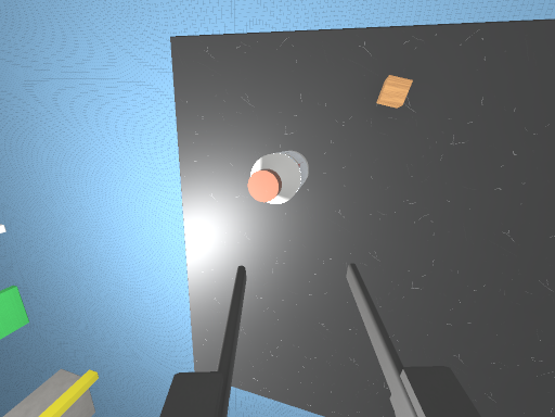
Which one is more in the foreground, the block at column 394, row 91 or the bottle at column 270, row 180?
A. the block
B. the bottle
B. the bottle
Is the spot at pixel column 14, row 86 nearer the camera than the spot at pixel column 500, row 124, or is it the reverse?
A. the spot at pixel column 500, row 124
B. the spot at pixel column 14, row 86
A. the spot at pixel column 500, row 124
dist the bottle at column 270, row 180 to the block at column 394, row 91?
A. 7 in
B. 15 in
A. 7 in
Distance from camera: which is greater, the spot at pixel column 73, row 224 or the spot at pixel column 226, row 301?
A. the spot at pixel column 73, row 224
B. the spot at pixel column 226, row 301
A. the spot at pixel column 73, row 224
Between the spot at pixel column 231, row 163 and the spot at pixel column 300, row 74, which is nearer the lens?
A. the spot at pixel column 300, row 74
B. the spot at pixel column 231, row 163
A. the spot at pixel column 300, row 74
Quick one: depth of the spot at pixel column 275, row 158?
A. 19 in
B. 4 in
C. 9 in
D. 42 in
C. 9 in
